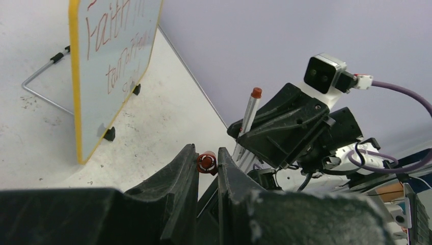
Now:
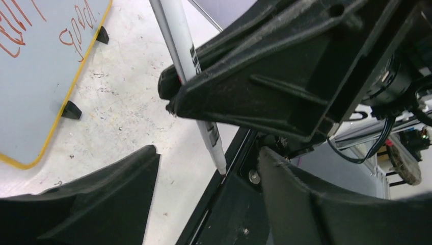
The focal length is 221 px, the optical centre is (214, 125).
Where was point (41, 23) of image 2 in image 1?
[121, 77]
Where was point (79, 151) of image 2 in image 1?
[107, 163]
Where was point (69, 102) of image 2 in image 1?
[112, 127]
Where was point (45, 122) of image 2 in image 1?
[97, 137]
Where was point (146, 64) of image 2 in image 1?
[159, 115]
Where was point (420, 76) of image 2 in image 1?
[323, 150]
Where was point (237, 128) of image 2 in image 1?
[214, 177]
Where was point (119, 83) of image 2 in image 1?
[140, 124]
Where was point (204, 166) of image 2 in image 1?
hidden
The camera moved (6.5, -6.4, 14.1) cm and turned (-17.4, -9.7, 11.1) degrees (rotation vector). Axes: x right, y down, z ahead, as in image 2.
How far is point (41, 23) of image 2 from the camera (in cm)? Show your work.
Same point in image 1: (121, 77)
Lens distortion: small
Without the rotation = (121, 77) rotated by (17.4, 9.7, -11.1) degrees = (141, 22)
Shift in x = 141 - 41 = 100 px
Pixels from centre = 141 - 214 = -73 px
Depth = (focal length × move right - pixels from centre × move ahead) / shift = (221 × 6.5 - (-73) × 14.1) / 100 = (1436.5 - (-1029.3)) / 100 = 2465.8 / 100 = 24.7 cm
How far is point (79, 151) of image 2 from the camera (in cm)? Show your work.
Same point in image 1: (107, 163)
Lens distortion: small
Without the rotation = (107, 163) rotated by (17.4, 9.7, -11.1) degrees = (154, 110)
Shift in x = 154 - 79 = 75 px
Pixels from centre = 154 - 214 = -60 px
Depth = (focal length × move right - pixels from centre × move ahead) / shift = (221 × 6.5 - (-60) × 14.1) / 75 = (1436.5 - (-846)) / 75 = 2282.5 / 75 = 30.4 cm
